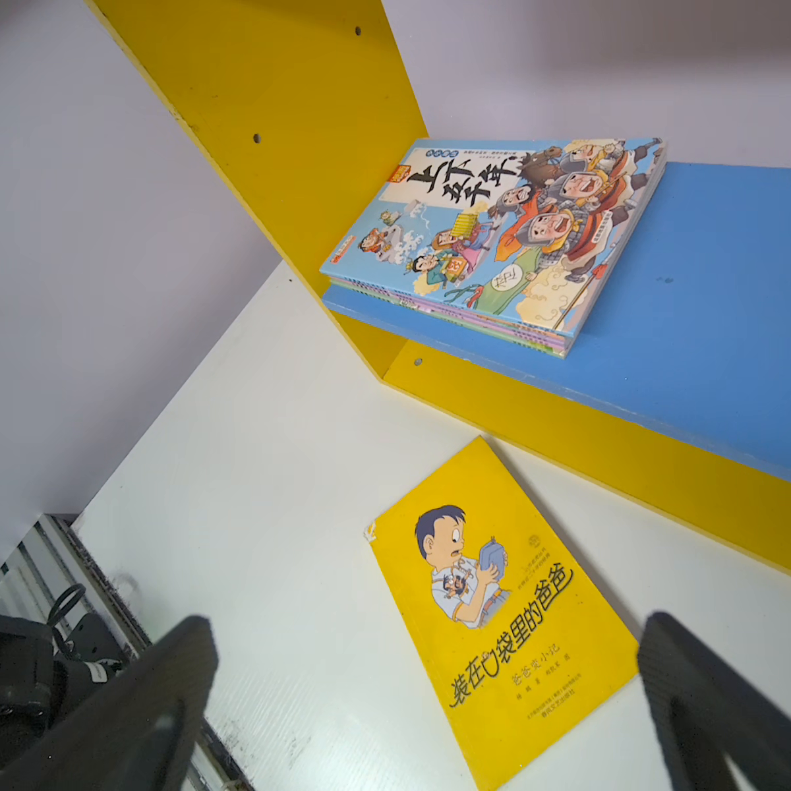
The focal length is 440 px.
- How far does the hand need to go straight ahead to be even with the yellow cartoon-boy book near x=500, y=617?
- 7.0 in
- teleop check: sideways distance from claw to the yellow cartoon-boy book near x=500, y=617?
- right 2.5 in
